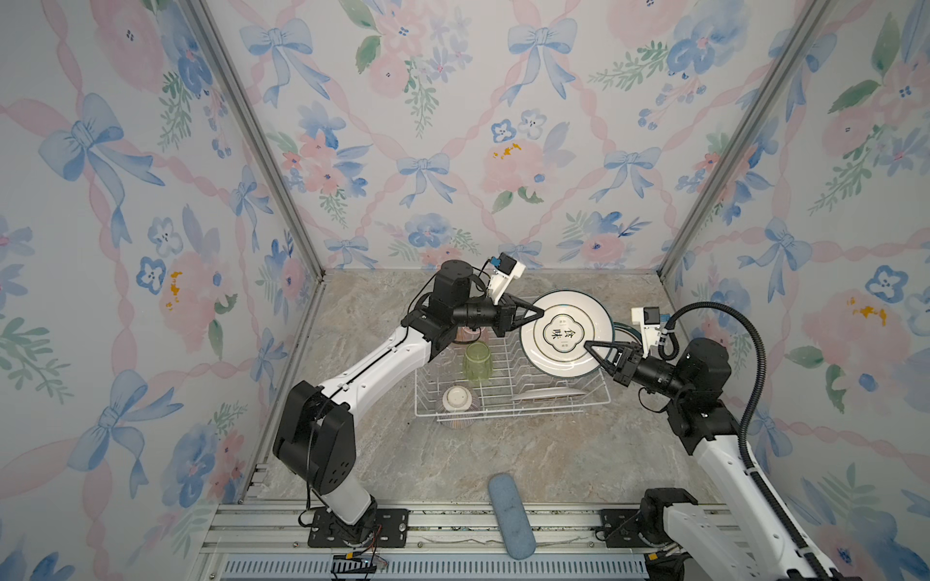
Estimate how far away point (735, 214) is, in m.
0.942
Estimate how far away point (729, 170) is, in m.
0.938
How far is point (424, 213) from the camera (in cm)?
109.2
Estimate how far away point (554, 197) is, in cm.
105.7
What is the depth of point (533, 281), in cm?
120.7
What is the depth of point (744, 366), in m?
0.910
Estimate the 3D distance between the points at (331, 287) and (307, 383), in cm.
79.2
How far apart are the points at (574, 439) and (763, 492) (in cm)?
43.5
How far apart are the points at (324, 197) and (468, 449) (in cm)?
79.9
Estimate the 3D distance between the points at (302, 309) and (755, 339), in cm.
116.8
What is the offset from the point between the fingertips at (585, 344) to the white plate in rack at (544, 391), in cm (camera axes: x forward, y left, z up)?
12.9, 5.5, -12.4
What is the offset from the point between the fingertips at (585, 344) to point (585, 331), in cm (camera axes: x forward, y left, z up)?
-0.9, 0.3, 2.5
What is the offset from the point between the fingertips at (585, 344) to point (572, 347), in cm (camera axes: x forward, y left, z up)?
0.9, 2.4, -0.9
